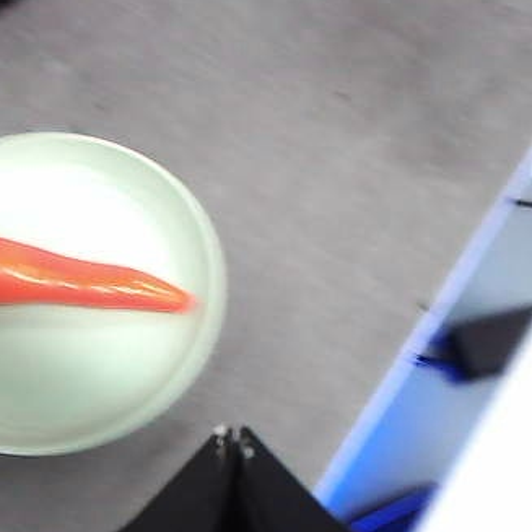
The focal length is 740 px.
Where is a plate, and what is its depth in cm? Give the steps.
Position in the image: (13, 379)
Endpoints: (39, 134), (39, 453)
Size in pixels = 453 − 134 = 319 px
True size ≈ 19.4 cm
Depth = focal length × true size / size in pixels = 740 × 19.4 / 319 = 45.0 cm
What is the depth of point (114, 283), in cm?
42.4
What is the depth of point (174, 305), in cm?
43.1
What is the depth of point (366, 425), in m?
0.43
